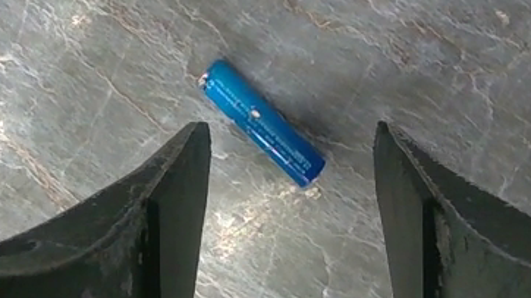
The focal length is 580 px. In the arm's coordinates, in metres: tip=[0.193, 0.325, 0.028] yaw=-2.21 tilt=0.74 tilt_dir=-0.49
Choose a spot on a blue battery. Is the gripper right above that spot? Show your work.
Blue battery: at (228, 90)
Where the gripper would land: (295, 124)
Offset right in the picture ≈ -0.019 m
Offset up in the picture ≈ 0.010 m
Picture right, in the arm's axes = (cos(yaw), sin(yaw)) = (cos(-2.21), sin(-2.21)) = (-0.597, -0.803)
Picture up, in the arm's axes = (-sin(yaw), cos(yaw)) = (0.803, -0.597)
Move = offset right × picture right + offset up × picture up = -0.019 × (-0.597, -0.803) + 0.010 × (0.803, -0.597) = (0.019, 0.009) m
Goal = tip + move = (0.193, 0.325) + (0.019, 0.009) = (0.212, 0.334) m
Distance to move = √(0.019² + 0.009²) = 0.021 m
Lined up (within 0.02 m)? 0.021 ≥ 0.02, so no
